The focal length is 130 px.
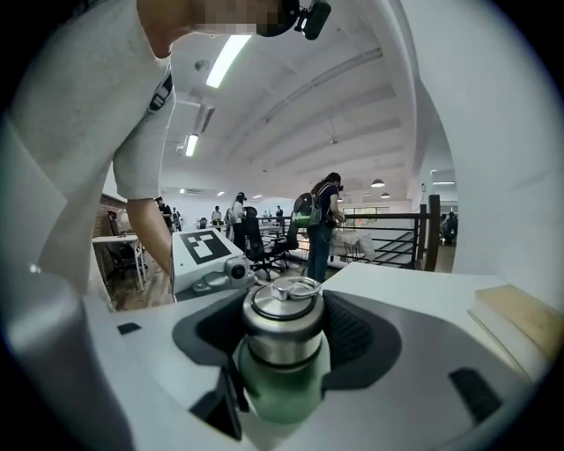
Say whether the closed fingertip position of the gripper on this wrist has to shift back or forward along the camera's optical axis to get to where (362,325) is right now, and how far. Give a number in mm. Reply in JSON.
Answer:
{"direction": "back", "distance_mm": 57}

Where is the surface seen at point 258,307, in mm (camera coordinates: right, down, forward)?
(-16, 50, 72)

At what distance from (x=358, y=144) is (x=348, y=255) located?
3.84m

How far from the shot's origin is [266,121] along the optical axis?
2.85 m

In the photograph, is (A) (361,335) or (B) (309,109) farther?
(B) (309,109)

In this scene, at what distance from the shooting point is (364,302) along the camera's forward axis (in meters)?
0.06

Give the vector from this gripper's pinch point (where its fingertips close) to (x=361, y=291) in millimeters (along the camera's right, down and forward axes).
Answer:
(211, 123, 199)

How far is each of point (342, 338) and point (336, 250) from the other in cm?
215.5

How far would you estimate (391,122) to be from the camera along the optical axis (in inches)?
98.43

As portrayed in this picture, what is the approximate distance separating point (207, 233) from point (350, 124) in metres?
4.44

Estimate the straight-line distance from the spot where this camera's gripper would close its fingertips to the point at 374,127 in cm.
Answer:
467.1

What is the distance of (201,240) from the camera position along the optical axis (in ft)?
0.52

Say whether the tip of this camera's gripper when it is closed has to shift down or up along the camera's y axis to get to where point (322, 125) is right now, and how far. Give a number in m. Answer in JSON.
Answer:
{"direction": "up", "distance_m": 2.854}

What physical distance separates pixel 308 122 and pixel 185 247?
4178 millimetres

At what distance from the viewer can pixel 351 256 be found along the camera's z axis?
6.022 feet

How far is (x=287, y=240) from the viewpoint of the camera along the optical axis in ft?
9.03

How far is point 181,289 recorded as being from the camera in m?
0.11

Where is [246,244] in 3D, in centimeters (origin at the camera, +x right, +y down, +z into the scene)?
(-67.4, 33.9, 225.2)

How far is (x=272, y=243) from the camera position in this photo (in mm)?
2600

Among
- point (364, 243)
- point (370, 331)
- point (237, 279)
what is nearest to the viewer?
point (370, 331)

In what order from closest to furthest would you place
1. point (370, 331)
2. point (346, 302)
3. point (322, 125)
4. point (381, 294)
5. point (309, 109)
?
1. point (370, 331)
2. point (346, 302)
3. point (381, 294)
4. point (309, 109)
5. point (322, 125)

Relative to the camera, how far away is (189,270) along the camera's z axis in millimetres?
114

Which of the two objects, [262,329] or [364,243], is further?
[364,243]

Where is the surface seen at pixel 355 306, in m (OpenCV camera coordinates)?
(0.038, 0.044, 0.061)

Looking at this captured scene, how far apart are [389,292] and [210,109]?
3.41 m

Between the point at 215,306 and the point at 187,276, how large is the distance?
79 mm

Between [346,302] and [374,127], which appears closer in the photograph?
[346,302]
